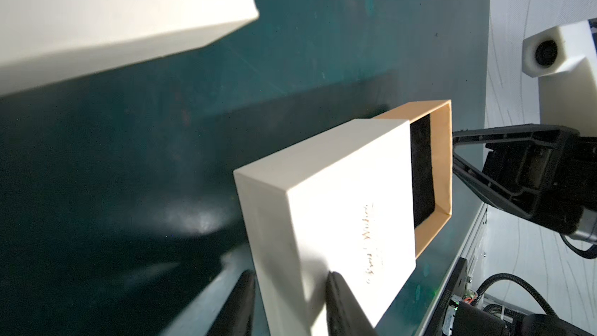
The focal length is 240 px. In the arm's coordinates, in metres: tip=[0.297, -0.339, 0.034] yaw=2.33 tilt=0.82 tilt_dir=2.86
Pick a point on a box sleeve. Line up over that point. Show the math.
Box sleeve: at (341, 203)
Where the gripper would land: (292, 286)
Error right in the picture ≈ 0.016 m
Error up in the picture ≈ 0.030 m
Picture right, in the arm's axes = (cos(yaw), sin(yaw)) = (cos(2.33), sin(2.33)) = (-0.688, 0.725)
Picture up, in the arm's axes = (-sin(yaw), cos(yaw)) = (-0.725, -0.688)
Move = error right · picture right + error up · picture up = 0.016 · (-0.688, 0.725) + 0.030 · (-0.725, -0.688) = (-0.033, -0.009) m
New position = tip + move = (0.297, -0.339) + (-0.033, -0.009) = (0.264, -0.348) m
Length of the move = √((-0.033)² + (-0.009)²) = 0.034 m
Lined up to begin with (within 0.02 m)? 0.034 ≥ 0.02, so no
